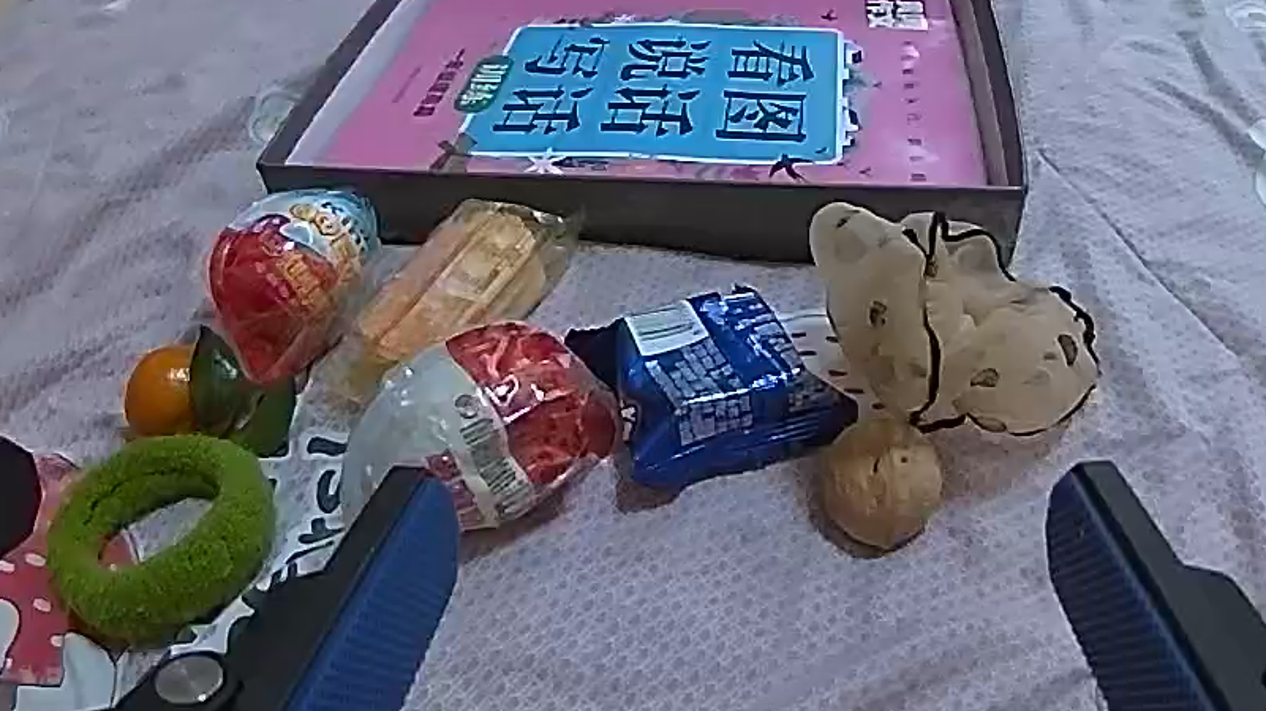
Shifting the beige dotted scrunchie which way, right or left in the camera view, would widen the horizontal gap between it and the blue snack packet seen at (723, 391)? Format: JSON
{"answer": "right"}
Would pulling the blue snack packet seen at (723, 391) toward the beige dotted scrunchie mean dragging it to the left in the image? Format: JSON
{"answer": "no"}
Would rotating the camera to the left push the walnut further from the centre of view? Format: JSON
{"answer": "yes"}
